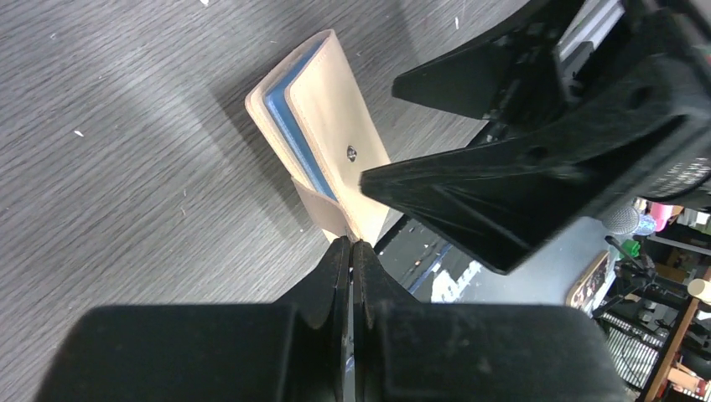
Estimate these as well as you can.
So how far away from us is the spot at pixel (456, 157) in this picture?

Approximately 146 mm

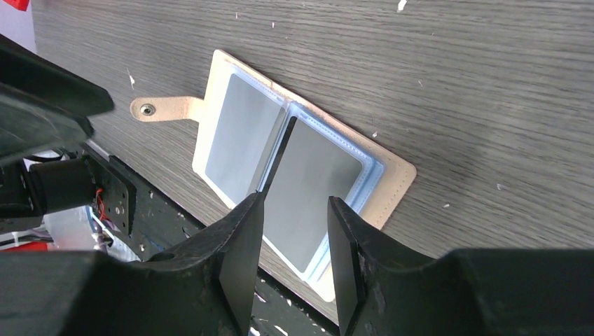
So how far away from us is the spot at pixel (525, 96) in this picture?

Approximately 118 mm

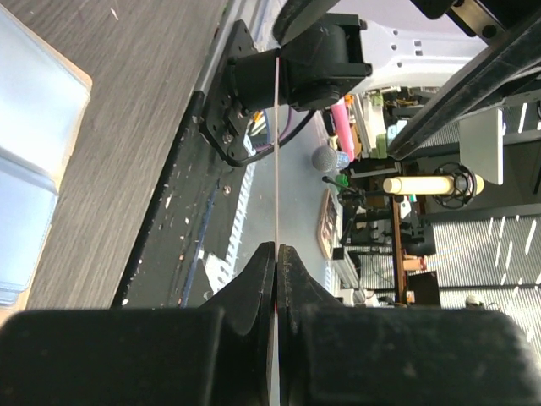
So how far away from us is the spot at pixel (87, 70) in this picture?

Approximately 245 mm

